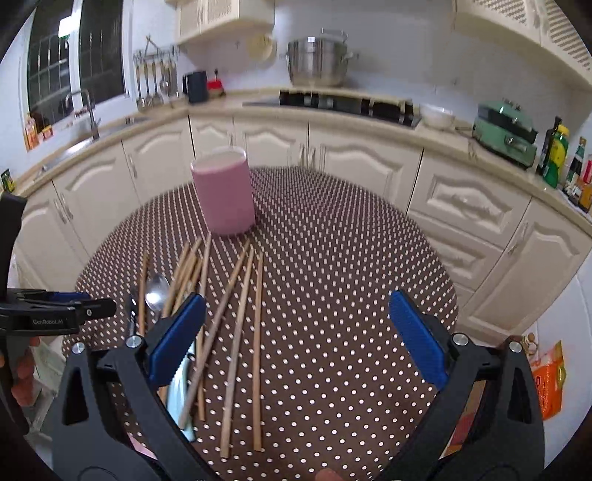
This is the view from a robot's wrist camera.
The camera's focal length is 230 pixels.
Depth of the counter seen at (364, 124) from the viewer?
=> Its depth is about 0.642m.
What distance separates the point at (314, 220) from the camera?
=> It's 0.359m away.
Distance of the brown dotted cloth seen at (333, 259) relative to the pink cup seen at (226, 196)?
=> Around 0.164m, point to point.
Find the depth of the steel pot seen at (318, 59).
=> About 0.787m.
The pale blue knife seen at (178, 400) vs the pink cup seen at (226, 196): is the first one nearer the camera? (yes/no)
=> Yes.
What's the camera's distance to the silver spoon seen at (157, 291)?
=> 0.226m, roughly.
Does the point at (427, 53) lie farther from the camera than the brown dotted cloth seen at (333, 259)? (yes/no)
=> Yes.
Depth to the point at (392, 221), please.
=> It's 0.358m away.
